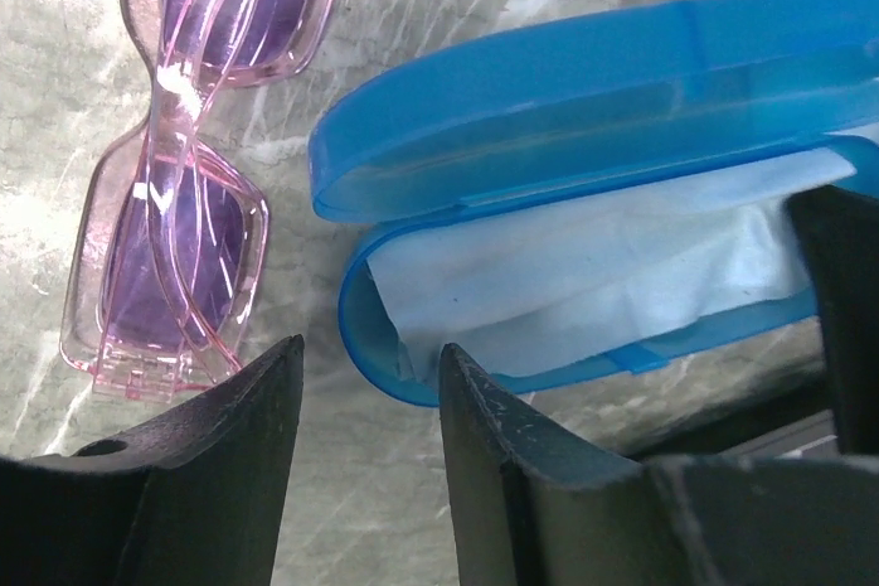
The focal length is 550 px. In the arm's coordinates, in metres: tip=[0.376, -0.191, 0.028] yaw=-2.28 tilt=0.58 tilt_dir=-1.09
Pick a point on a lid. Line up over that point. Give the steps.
Lid: pixel (819, 78)
Spot straight below the gripper: (370, 350)
Error right in the picture: about 0.115 m
Error up in the picture: about 0.071 m
Picture right, in the arm's axes = (cos(yaw), sin(yaw)) = (cos(-2.28), sin(-2.28)) = (-0.651, -0.759)
Picture up, in the arm's axes = (-sin(yaw), cos(yaw)) = (0.759, -0.651)
Move = error right * picture right + error up * picture up = 0.115 * (-0.651, -0.759) + 0.071 * (0.759, -0.651) = (-0.021, -0.134) m
New position = tip + move = (0.376, -0.191) + (-0.021, -0.134) = (0.355, -0.325) m
Length of the move = sqrt((-0.021)^2 + (-0.134)^2) = 0.136 m
Lined up already (within 0.02 m)? 0.136 >= 0.02, so no
